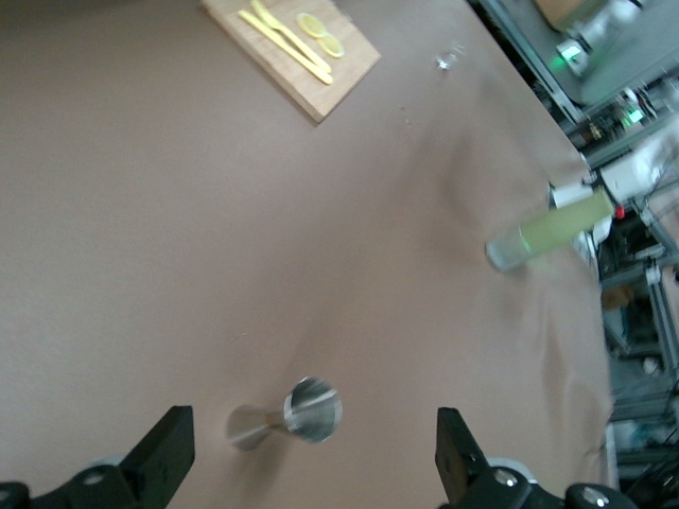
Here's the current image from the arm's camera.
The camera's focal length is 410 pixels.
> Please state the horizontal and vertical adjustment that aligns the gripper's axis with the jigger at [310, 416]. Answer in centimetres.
1.5 cm left; 7.1 cm down.
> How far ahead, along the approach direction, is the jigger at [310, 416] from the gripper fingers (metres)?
Approx. 0.144 m.
